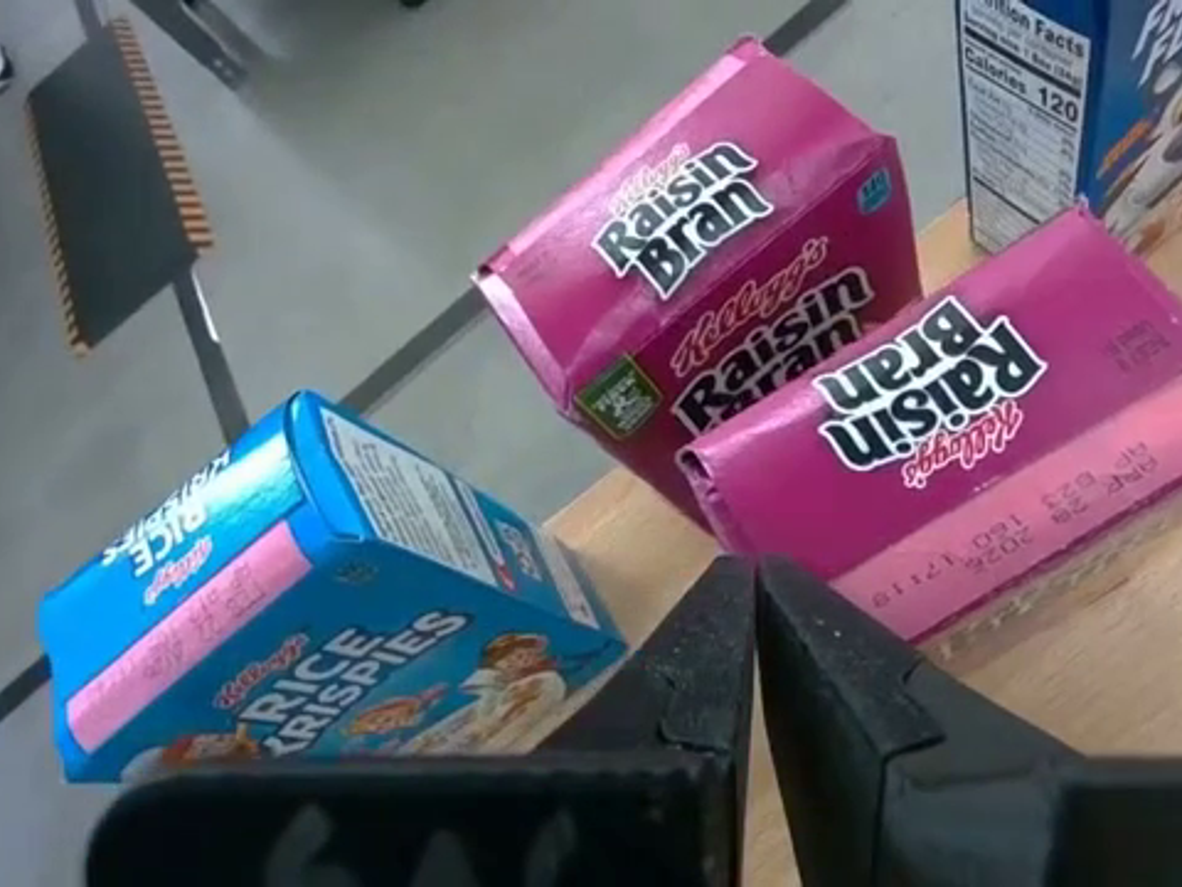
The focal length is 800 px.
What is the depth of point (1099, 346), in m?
0.107
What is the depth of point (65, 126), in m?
2.711
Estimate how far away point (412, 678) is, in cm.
18.3
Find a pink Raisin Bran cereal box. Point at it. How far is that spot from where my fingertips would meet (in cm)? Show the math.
Where the fingertips would meet: at (756, 591), depth ≈ 11.0 cm
Pink Raisin Bran cereal box: at (715, 262), depth ≈ 13.2 cm
Ahead = object depth - fingertip depth = 13.2 - 11.0 = 2.2 cm
Right of the fingertips ≈ -0.5 cm
Down from the fingertips ≈ -5.0 cm
Distance = √(ahead² + right² + down²) = √(2.2² + (-0.5)² + (-5.0)²) = 5.5 cm
